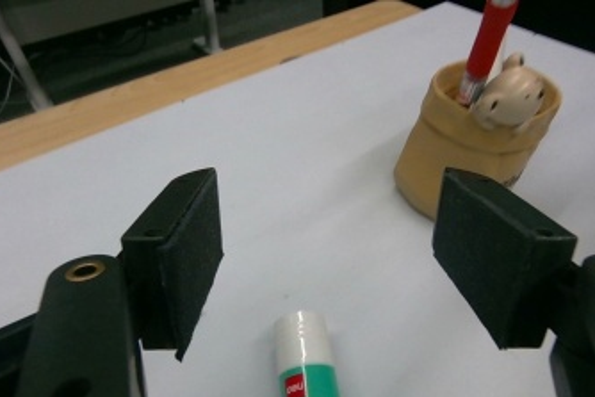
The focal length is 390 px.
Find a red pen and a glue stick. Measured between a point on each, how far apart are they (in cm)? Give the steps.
Red pen: at (496, 18), depth ≈ 15.6 cm
Glue stick: at (317, 387), depth ≈ 15.9 cm
Offset in the image plane ≈ 16.7 cm
Depth offset = 15.9 - 15.6 = 0.3 cm
Distance = sqrt(offset in the image plane^2 + depth offset^2) = sqrt(16.7^2 + 0.3^2) = 16.7 cm
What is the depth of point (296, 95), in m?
0.360
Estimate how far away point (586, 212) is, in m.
0.260
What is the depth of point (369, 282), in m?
0.222
